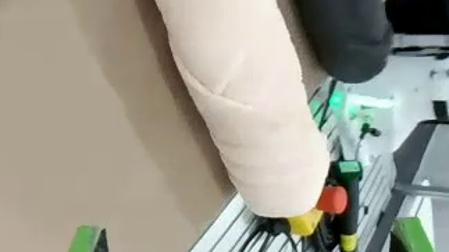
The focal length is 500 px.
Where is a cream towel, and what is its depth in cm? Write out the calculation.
Location: (237, 81)
Opposite edges: (187, 87), (295, 51)
Size in pixels = sqrt((295 - 187)^2 + (87 - 51)^2) = 114 px
Physical size ≈ 7.7 cm
Depth = focal length * physical size / size in pixels = 500 * 7.7 / 114 = 33.8 cm
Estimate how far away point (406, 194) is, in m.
1.114
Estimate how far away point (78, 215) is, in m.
0.277
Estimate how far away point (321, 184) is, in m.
0.374
